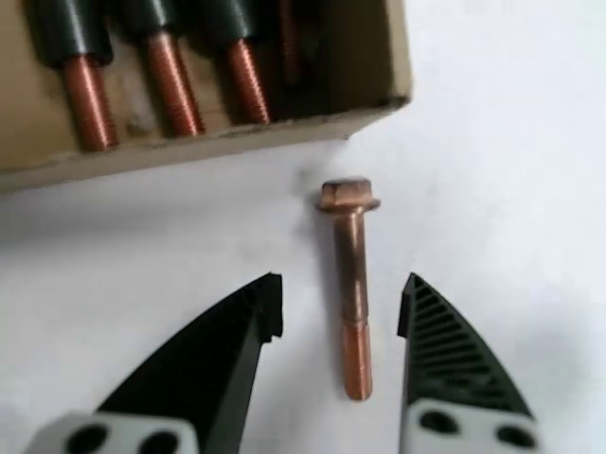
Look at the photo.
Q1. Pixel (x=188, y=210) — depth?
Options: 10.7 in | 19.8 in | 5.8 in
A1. 5.8 in

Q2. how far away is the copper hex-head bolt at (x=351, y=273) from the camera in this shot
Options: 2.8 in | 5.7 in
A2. 5.7 in

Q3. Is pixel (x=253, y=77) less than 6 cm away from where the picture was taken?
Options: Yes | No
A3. No

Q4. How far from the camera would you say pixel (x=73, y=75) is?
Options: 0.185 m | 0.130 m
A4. 0.130 m

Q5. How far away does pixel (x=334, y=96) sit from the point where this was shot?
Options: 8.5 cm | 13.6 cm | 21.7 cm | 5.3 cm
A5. 13.6 cm

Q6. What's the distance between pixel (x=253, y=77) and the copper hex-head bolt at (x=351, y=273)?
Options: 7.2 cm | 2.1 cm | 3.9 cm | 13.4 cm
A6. 7.2 cm

